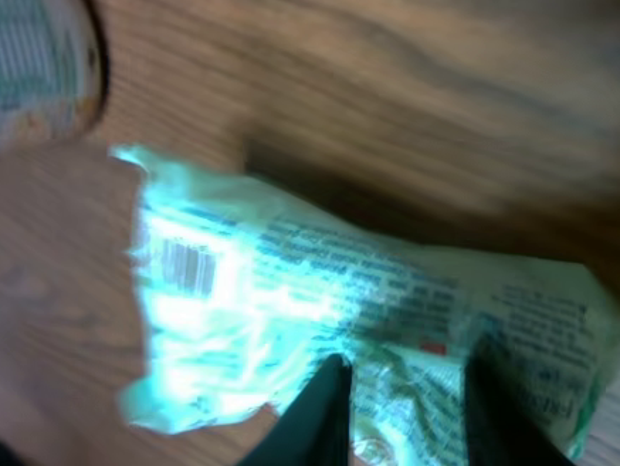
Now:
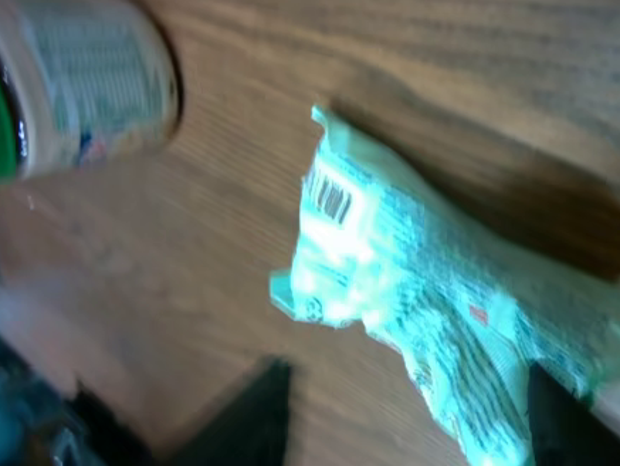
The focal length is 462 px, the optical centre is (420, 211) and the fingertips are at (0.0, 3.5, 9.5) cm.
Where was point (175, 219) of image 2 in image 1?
[100, 228]
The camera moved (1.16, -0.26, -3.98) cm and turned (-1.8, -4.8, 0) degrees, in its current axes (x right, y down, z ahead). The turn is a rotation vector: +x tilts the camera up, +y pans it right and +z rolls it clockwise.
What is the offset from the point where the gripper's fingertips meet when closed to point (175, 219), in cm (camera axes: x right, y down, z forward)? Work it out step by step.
Same point in image 1: (100, 228)
Lens distortion: small
With the camera's turn undone = (100, 228) rotated by (1.8, 4.8, 0) degrees = (154, 213)
Disparity in x = 154 - 175 = -21 px
Pixels from centre = 154 - 420 = -266 px
Depth = (focal length · move right - pixels from centre · move ahead) / disparity = (462 · 1.16 - (-266) · (-3.98)) / (-21) = (535.92 - 1058.68) / (-21) = -522.76 / (-21) = 24.9 cm
Right of the camera = (x - centre x) · depth / focal length = (175 - 420) · 24.9 / 462 = -13.2 cm
Down from the camera = (y - centre y) · depth / focal length = (219 - 211) · 24.9 / 462 = 0.4 cm
Offset = (right, down, depth) - fingertips = (-13.2, 0.4, 24.9) - (0.0, 3.5, 9.5) = (-13.2, -3.1, 15.4) cm
Between the fingers? no
